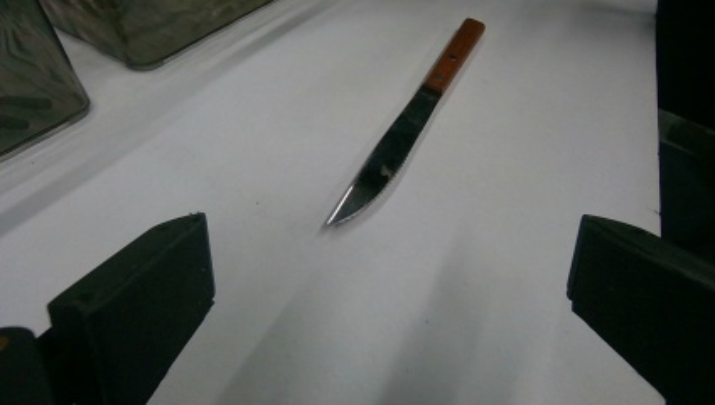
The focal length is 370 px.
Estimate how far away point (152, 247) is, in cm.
7.1
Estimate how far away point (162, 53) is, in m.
0.193
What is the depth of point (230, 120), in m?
0.178
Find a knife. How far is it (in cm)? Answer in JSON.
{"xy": [380, 167], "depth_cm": 17.1}
